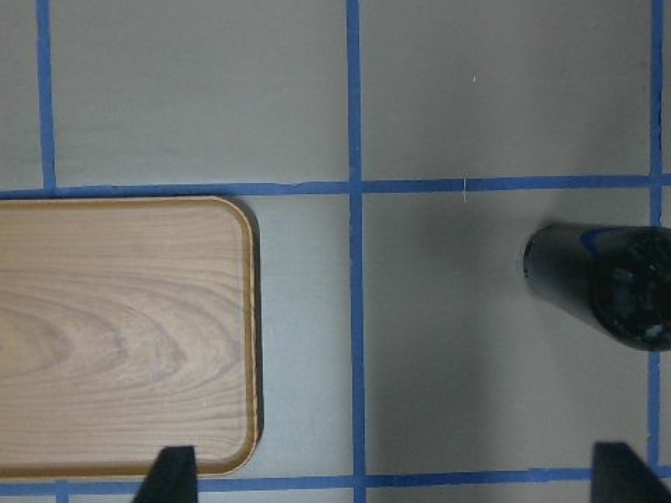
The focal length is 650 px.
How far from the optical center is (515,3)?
19.92 inches

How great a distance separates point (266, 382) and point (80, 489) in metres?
0.177

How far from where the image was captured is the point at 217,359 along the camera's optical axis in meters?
0.529

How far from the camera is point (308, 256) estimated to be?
524 mm

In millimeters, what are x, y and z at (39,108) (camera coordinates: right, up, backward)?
(-235, 114, -512)

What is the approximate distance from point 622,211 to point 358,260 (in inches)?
8.60

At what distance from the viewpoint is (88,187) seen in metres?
0.518

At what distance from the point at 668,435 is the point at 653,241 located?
0.828 feet

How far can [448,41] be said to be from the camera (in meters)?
0.508

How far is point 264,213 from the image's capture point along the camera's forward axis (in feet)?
1.708

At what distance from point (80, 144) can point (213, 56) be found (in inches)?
5.01

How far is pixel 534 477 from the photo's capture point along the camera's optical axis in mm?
543

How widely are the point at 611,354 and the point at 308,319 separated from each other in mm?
251

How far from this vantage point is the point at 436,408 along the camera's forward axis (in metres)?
0.536

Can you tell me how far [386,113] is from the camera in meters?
0.514

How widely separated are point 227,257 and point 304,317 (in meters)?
0.079

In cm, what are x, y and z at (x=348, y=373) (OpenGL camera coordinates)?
(1.1, -10.0, -53.3)

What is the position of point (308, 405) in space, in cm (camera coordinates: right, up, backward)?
(-2.2, -12.6, -53.5)
